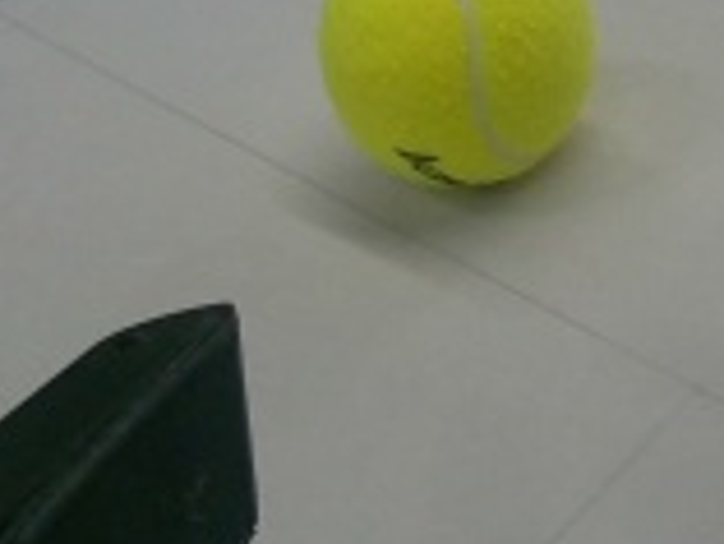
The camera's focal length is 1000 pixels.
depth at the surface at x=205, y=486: 0.086 m.
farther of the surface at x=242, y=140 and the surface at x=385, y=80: The surface at x=242, y=140.
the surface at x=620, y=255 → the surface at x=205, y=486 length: 0.161 m.
